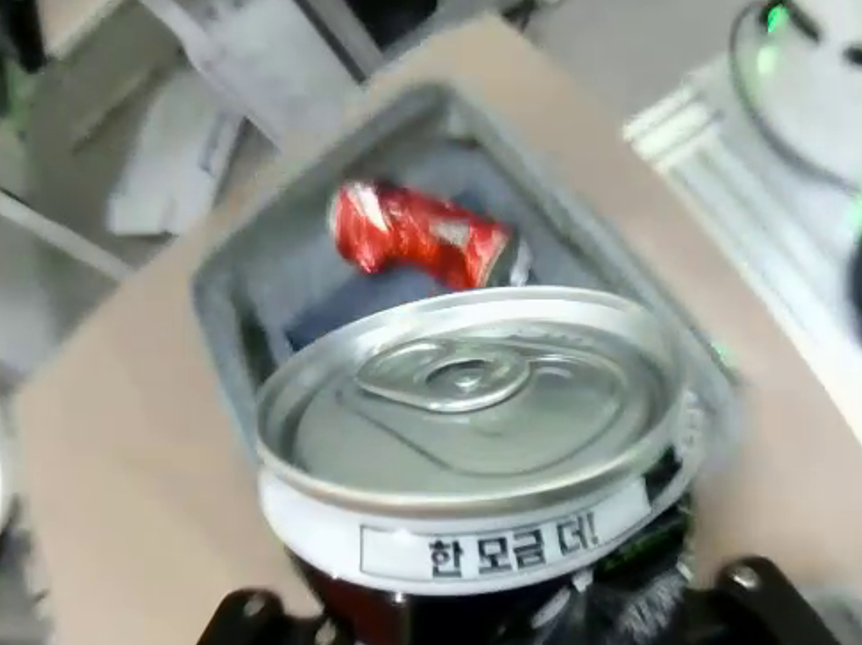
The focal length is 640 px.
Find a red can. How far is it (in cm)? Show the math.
Pixel: (382, 224)
Edge pixels: (330, 219), (530, 258)
Apparent size = √((530 - 330)² + (258 - 219)²) = 204 px
Physical size ≈ 13.0 cm
Depth = focal length · physical size / apparent size = 640 · 13.0 / 204 = 40.8 cm
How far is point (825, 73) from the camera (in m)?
0.36
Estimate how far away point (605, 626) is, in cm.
8.5
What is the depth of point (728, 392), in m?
0.26
